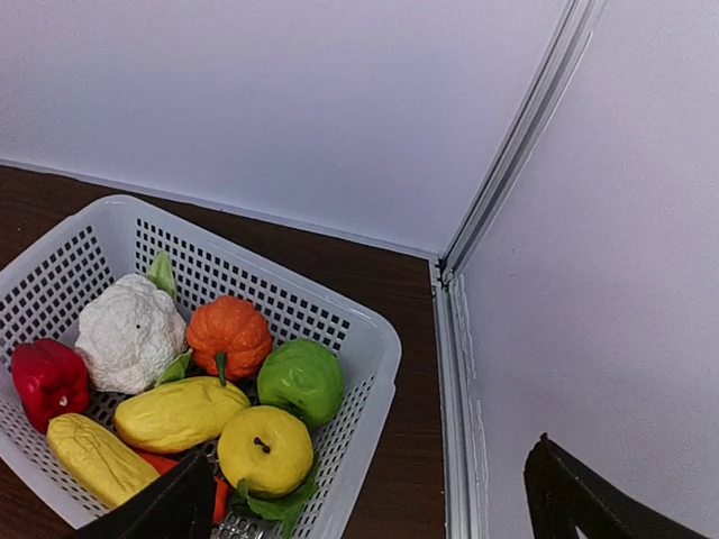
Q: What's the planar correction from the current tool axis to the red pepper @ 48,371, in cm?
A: left: 25.0 centimeters and down: 7.5 centimeters
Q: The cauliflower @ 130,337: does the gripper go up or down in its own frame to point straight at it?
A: down
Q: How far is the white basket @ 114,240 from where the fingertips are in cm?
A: 38.3 centimeters
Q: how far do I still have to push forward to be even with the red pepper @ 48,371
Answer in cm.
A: 10.5 centimeters
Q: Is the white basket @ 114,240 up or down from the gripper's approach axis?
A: down
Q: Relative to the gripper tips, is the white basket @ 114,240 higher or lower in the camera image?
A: higher
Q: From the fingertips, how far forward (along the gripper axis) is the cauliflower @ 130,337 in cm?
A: 16.7 centimeters
